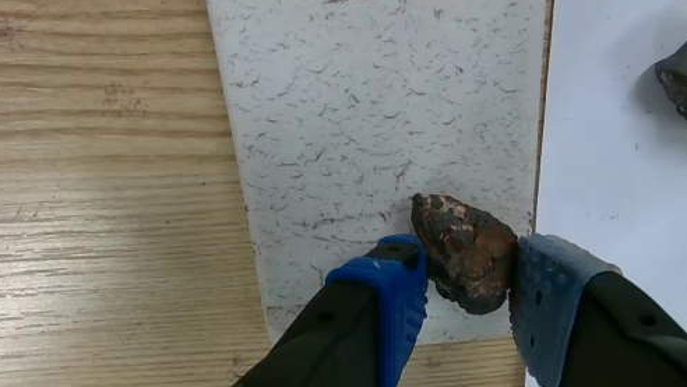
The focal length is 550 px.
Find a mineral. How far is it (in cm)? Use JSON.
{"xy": [462, 250], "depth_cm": 12.5}
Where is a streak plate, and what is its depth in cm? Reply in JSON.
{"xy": [374, 85], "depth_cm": 10.4}
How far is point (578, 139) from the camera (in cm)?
12.3
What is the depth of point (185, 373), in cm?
14.2
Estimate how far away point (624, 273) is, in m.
0.140
